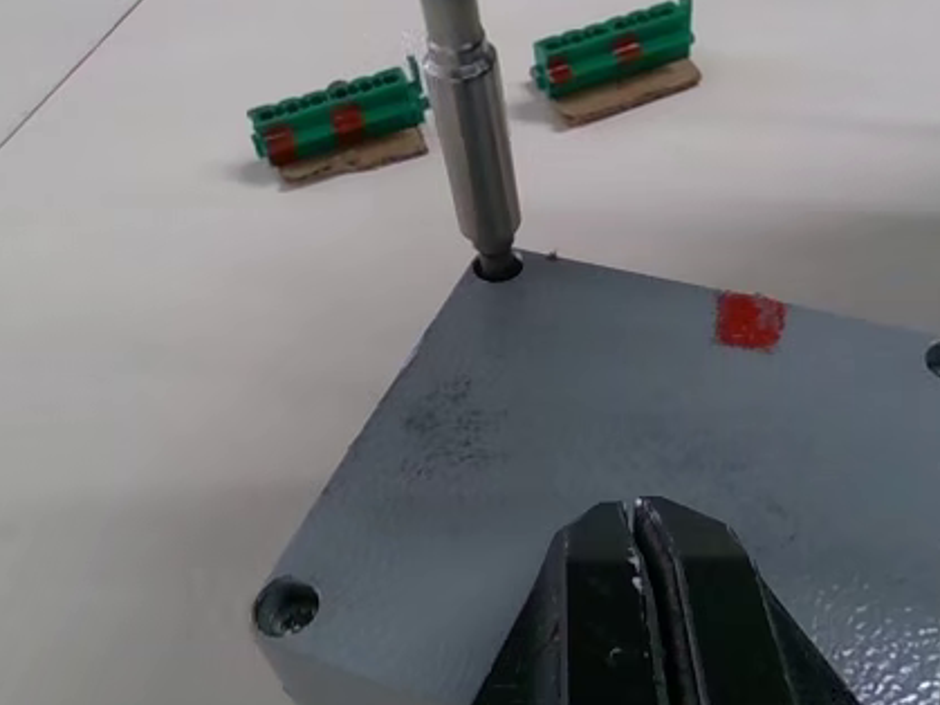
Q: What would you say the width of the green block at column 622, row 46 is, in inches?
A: 0.6
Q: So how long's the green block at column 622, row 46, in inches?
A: 1.8
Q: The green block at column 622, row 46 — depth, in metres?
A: 0.240
